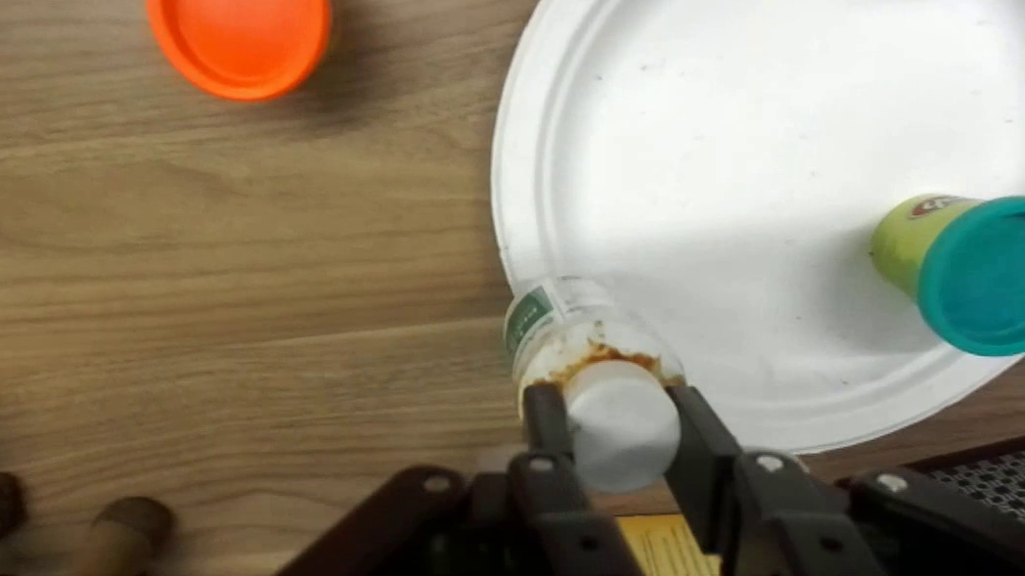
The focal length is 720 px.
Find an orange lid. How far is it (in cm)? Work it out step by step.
Pixel: (240, 29)
Edge pixels: (157, 40), (327, 40)
Size in the image = 327 - 157 = 170 px
Real size ≈ 4.9 cm
Distance = focal length · real size / size in the image = 720 · 4.9 / 170 = 20.8 cm
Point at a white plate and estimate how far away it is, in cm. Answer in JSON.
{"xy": [735, 112], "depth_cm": 25.9}
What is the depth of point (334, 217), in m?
0.28
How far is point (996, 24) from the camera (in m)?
0.24
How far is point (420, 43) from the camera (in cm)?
25.5
